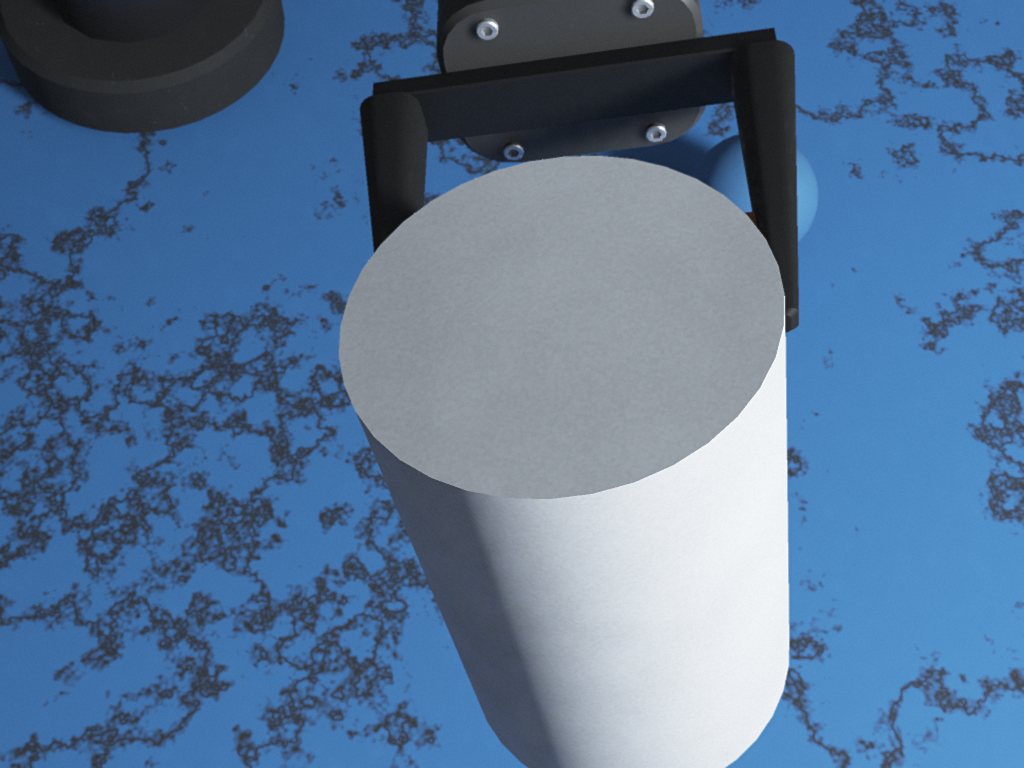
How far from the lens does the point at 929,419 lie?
1.890ft

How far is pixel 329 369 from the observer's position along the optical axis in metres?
0.587

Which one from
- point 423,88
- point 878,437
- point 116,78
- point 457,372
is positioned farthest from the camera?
point 116,78

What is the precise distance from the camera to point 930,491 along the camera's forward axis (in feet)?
1.832

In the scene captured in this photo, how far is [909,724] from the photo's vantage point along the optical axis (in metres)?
0.508

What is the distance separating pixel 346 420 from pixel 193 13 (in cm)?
21.9

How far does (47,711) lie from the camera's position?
508 mm

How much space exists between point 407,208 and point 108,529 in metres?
0.311

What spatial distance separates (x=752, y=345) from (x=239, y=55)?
0.506 metres

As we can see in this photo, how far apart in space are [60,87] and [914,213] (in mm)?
401

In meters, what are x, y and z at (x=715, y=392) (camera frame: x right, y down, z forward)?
(0.028, 0.001, 0.184)

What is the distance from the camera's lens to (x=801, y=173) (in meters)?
0.580

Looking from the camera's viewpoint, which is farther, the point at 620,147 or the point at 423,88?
the point at 620,147

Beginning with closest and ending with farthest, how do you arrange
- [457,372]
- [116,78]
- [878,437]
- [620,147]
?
[457,372], [620,147], [878,437], [116,78]

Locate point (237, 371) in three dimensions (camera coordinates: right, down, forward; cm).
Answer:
(-11.8, -0.5, 58.6)

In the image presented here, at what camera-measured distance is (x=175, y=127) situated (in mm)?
652

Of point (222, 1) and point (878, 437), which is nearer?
point (878, 437)

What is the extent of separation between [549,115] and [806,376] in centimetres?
30.6

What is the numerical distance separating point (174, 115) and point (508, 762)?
13.49 inches

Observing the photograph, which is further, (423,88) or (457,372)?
(423,88)

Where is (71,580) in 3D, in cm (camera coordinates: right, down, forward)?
(-17.3, 7.7, 53.5)

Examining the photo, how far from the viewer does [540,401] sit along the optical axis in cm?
18.8

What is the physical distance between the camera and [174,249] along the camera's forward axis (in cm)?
62.0
